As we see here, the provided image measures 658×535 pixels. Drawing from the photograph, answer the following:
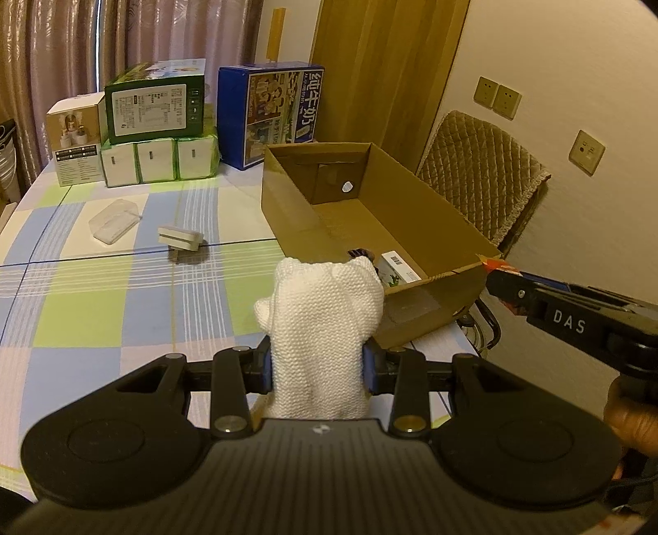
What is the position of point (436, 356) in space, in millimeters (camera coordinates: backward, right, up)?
(-381, 155, -127)

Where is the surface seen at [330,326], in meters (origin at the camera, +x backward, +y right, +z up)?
(-0.125, 0.004, -0.027)

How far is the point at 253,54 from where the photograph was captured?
1263 millimetres

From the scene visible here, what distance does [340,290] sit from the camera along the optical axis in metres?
0.131

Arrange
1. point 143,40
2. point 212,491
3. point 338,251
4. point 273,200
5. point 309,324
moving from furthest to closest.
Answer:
point 143,40
point 273,200
point 338,251
point 309,324
point 212,491

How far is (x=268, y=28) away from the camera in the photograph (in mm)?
1011

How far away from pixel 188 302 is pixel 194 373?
1.054ft

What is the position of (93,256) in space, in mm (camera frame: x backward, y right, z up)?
(-399, -368, 9)

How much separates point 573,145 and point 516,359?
2.162 ft

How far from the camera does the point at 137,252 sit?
42.6 centimetres

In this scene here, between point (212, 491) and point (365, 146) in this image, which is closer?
point (212, 491)

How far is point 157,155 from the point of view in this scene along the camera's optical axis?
20.95 inches

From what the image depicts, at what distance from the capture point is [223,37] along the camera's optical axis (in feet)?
3.833

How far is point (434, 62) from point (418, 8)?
207 millimetres

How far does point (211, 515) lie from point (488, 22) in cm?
114.5

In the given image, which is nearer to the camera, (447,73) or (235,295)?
(235,295)

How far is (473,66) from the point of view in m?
0.764

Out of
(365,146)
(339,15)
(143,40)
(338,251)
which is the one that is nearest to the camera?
(338,251)

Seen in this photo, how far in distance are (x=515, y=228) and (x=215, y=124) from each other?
825 millimetres

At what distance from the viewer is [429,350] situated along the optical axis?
38.7cm

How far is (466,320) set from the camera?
585mm

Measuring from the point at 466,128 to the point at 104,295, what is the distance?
39.00 inches
